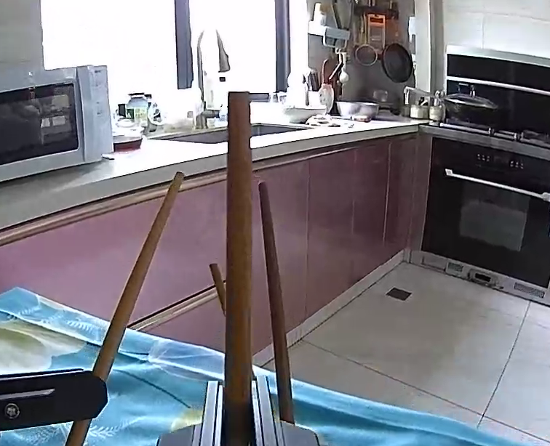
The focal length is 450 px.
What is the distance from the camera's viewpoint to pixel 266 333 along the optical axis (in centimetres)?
151.9

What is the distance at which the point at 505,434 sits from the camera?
1227 mm

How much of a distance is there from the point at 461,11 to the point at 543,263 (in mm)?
1589

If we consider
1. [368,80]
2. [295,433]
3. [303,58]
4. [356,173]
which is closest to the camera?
[295,433]

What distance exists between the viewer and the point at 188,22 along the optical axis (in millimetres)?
1853

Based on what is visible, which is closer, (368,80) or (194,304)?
(194,304)

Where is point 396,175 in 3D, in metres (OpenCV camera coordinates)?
(0.613, -0.249, 2.194)

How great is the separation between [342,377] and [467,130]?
4.659 ft

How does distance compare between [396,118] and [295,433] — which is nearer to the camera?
[295,433]

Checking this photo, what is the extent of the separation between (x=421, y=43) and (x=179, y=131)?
5.860 ft

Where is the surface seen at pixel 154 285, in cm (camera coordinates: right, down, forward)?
(-29.9, 15.4, 107.8)

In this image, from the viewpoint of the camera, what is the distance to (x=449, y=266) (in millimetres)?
2374

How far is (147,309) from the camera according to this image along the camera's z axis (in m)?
1.071

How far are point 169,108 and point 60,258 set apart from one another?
3.174 ft

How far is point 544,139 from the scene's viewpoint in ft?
6.645

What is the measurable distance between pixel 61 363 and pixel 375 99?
2692 mm

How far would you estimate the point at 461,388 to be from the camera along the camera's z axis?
147.6cm

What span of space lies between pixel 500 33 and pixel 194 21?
1.796 m

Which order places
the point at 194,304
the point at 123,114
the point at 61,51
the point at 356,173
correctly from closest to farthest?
the point at 194,304, the point at 61,51, the point at 123,114, the point at 356,173

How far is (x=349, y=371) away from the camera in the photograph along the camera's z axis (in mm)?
1582

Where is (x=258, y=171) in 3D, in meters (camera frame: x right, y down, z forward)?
(-0.047, -0.152, 1.321)

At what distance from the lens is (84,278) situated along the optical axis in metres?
0.905

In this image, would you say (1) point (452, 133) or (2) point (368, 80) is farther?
(2) point (368, 80)
